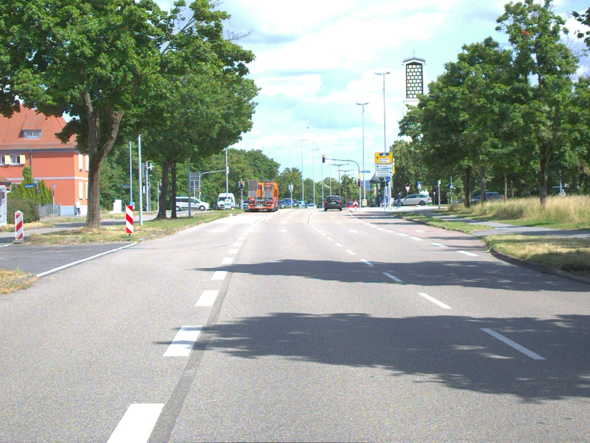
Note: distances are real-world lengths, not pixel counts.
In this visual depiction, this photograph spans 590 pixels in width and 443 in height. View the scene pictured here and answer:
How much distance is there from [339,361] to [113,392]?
2.77 meters

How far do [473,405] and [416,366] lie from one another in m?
2.23

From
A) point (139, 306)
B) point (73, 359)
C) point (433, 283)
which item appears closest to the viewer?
point (73, 359)

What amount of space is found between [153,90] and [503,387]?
37.9m

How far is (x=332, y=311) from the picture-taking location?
18.1m

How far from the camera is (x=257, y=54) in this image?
170 ft

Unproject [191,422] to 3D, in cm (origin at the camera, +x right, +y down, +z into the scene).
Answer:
(-73, 141, 893)

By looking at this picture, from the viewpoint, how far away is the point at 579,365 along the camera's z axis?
12386 mm

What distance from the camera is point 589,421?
9294mm

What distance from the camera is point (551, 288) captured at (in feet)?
76.0

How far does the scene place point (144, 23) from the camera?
158 ft

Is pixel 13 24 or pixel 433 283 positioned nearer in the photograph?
pixel 433 283

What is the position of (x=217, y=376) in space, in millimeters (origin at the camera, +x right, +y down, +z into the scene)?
(-697, 1388, 11403)

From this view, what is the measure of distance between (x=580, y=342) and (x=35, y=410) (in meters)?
7.37

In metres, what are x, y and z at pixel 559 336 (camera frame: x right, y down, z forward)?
(3.17, 1.36, 15.21)

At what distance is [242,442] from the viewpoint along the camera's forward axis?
329 inches

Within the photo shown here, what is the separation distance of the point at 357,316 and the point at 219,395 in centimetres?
736

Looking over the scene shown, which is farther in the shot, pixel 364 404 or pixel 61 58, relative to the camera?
pixel 61 58

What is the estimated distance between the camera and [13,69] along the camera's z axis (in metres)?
47.8

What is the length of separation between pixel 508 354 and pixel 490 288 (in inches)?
397

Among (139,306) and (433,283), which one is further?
(433,283)

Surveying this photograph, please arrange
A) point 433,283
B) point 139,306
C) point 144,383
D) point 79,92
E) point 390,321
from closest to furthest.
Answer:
point 144,383 → point 390,321 → point 139,306 → point 433,283 → point 79,92

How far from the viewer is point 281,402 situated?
32.7ft
